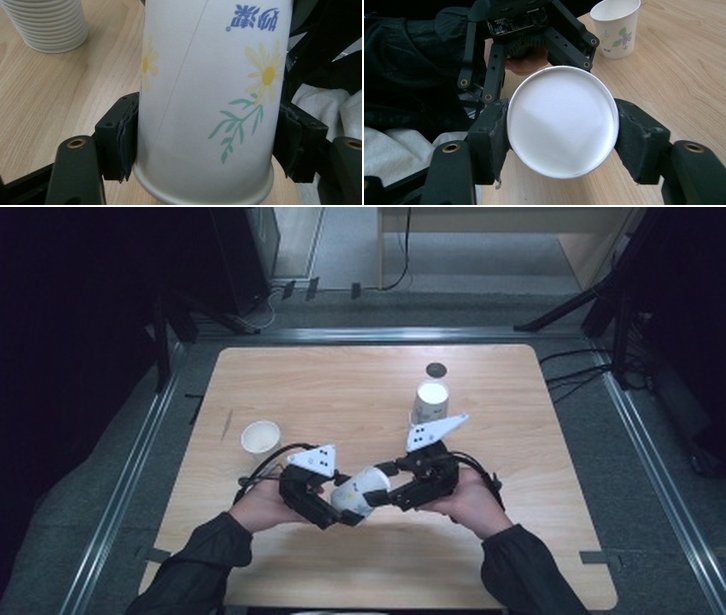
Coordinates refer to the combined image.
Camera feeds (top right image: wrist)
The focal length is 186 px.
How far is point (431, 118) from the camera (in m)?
0.350
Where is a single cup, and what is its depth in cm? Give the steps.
Position in the image: (615, 25)
Edges: (595, 29), (636, 29)
Span in pixels = 636 - 595 = 41 px
True span ~ 6.0 cm
Depth = focal length * true span / span in pixels = 186 * 6.0 / 41 = 27.2 cm
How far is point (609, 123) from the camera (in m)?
0.086
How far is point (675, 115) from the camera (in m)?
0.224
